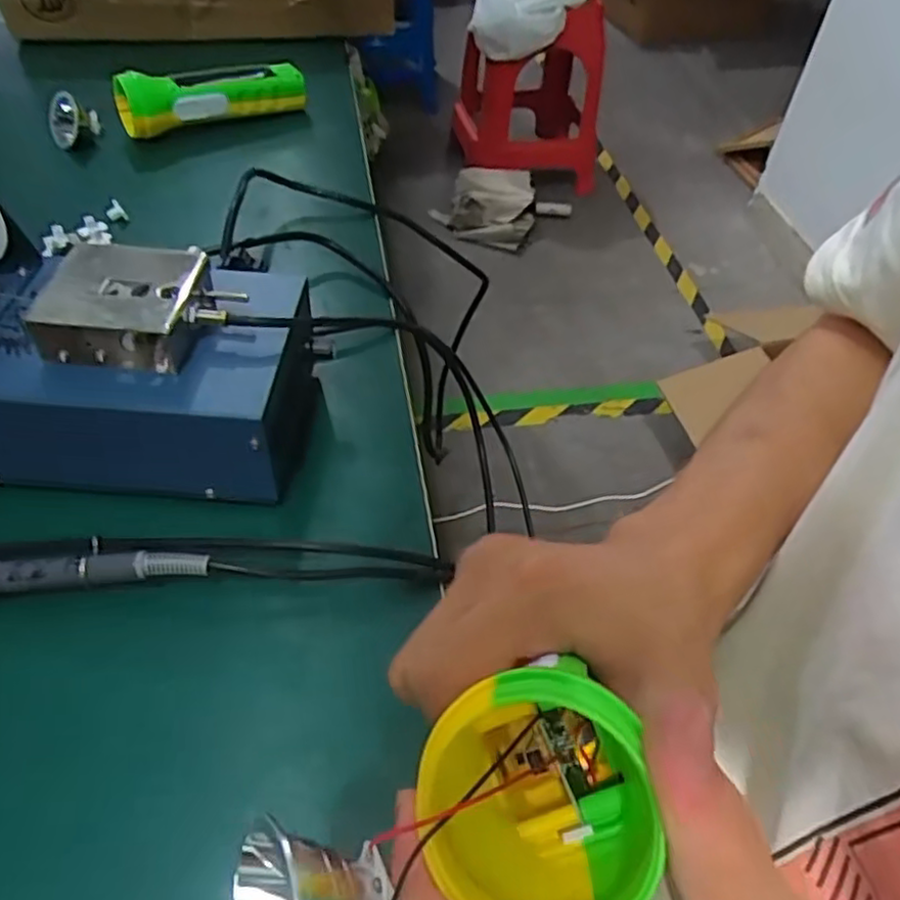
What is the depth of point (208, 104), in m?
0.604
